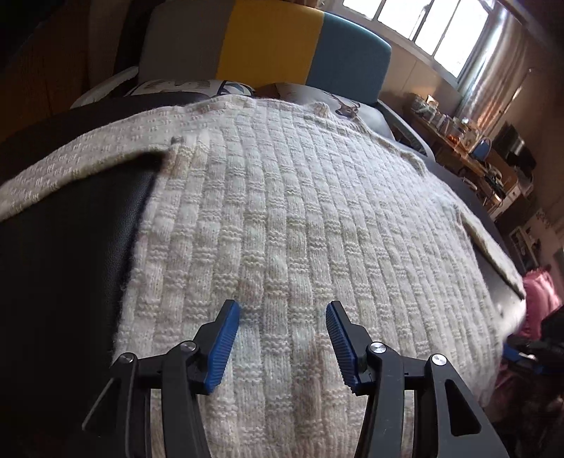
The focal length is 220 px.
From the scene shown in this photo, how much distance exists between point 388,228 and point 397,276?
0.058 m

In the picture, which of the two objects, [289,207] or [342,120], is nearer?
[289,207]

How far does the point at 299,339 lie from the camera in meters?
0.128

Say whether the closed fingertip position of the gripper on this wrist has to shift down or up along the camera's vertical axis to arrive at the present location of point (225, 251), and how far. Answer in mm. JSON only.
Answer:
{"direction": "up", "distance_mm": 31}

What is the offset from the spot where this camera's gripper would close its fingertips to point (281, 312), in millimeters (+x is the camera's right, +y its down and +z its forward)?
(0, 8, 5)

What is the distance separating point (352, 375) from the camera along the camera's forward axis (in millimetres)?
66

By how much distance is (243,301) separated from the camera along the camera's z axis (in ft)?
0.437

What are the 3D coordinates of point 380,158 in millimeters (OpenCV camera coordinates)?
(170, -151, 321)

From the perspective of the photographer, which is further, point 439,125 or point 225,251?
point 439,125

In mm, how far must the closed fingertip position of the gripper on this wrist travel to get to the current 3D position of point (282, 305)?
8

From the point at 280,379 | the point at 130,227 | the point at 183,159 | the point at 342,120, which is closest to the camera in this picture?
the point at 280,379

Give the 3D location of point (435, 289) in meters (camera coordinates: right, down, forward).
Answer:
(0.162, 0.045, 0.182)

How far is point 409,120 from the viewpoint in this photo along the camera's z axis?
1.073 m

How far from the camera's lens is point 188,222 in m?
0.152

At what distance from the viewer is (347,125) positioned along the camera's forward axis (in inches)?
13.99

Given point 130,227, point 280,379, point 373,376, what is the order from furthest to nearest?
point 130,227 → point 280,379 → point 373,376

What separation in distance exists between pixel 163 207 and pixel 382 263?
195mm

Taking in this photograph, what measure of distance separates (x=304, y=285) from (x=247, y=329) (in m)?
0.050

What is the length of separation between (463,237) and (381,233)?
0.655 ft

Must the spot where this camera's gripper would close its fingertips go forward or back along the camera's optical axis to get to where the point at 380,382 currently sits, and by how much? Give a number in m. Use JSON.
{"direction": "back", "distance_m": 0.076}

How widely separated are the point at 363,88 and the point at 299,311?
1.068 meters

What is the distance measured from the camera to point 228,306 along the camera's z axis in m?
0.108

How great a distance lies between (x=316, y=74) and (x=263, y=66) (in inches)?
8.90

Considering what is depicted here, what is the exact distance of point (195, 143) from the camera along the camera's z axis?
19.3 centimetres

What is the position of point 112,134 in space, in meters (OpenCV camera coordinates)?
(-0.231, -0.154, 0.197)

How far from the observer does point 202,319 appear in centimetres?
12.0

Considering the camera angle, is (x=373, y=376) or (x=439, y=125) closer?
(x=373, y=376)
